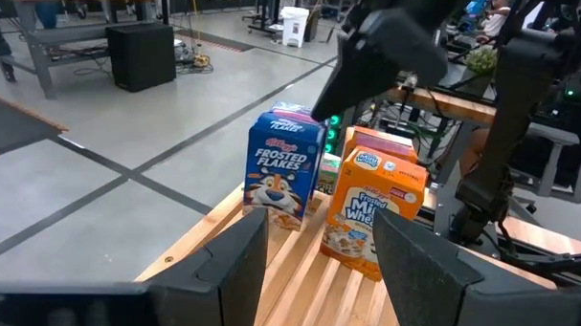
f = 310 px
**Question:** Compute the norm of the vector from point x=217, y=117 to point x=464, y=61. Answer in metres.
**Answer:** 2.071 metres

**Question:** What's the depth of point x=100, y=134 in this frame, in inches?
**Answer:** 94.1 inches

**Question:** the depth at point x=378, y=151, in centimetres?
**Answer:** 29.6 centimetres

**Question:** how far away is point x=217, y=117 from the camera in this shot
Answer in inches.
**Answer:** 114.9 inches

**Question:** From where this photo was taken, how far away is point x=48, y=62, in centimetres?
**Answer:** 278.8 centimetres

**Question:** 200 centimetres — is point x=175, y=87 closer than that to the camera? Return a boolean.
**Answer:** False

